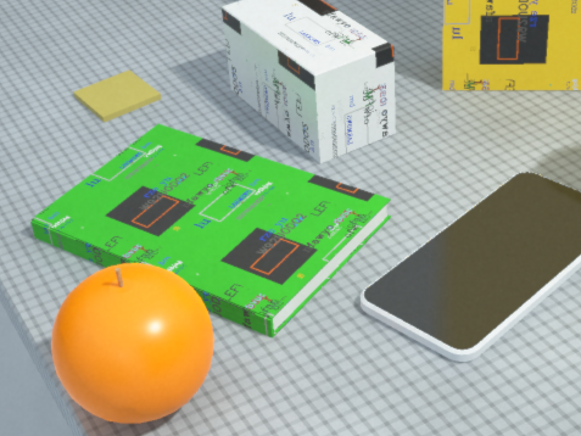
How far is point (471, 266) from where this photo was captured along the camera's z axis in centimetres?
65.3

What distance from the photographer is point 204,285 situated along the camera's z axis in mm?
647

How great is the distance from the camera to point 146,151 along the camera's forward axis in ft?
2.506

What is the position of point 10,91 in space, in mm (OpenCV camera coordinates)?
(-213, -96, 871)

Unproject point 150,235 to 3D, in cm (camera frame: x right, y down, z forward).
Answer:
(-8.4, 1.1, 68.9)

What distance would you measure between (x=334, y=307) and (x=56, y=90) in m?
0.333

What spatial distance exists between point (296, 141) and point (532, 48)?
0.173m

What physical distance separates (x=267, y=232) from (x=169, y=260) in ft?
0.199

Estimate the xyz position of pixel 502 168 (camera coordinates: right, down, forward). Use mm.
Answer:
(135, -31, 742)

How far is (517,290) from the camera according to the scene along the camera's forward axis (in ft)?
2.080

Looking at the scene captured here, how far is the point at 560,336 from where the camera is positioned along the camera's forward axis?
614 millimetres

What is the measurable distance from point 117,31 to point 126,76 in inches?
3.39

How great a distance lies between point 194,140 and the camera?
77.0 cm

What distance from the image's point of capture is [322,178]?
72.4 centimetres

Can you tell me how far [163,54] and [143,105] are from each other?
78 millimetres

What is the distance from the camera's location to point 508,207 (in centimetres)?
69.5

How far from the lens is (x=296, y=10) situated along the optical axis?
0.793m
